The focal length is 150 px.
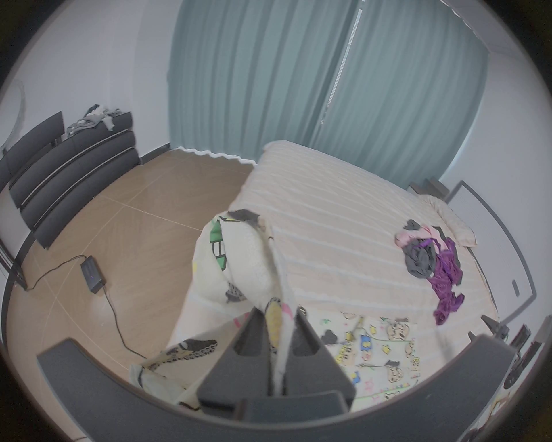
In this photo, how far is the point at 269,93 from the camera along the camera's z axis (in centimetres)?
108.6

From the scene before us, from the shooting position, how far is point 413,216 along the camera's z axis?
0.737m

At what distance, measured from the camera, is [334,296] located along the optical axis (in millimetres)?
296

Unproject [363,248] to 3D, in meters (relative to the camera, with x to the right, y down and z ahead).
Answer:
(0.276, 0.088, 0.424)

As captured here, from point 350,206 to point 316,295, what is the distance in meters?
0.432

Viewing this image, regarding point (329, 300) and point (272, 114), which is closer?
point (329, 300)

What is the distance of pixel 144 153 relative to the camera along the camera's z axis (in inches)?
45.33

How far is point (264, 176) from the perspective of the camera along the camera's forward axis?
1.982ft

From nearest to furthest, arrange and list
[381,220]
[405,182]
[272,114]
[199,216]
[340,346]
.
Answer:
[340,346], [381,220], [199,216], [272,114], [405,182]

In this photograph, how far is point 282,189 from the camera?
0.551 metres

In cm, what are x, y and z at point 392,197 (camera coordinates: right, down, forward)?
(79.8, -16.1, 84.7)

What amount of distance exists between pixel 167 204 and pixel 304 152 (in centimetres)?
102.7

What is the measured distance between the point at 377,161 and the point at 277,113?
1.120 m

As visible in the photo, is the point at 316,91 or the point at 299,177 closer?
the point at 299,177

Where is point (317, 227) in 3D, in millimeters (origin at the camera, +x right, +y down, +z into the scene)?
(127, 21, 445)

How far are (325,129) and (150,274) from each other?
1675 mm

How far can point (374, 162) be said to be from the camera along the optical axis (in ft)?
4.401

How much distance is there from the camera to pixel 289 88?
1031mm

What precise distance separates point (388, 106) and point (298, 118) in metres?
0.875

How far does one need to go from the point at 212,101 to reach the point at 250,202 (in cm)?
142.0

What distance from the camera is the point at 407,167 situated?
129.3 cm

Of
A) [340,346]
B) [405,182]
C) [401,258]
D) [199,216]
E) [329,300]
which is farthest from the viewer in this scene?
[405,182]

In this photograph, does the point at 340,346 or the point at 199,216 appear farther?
the point at 199,216
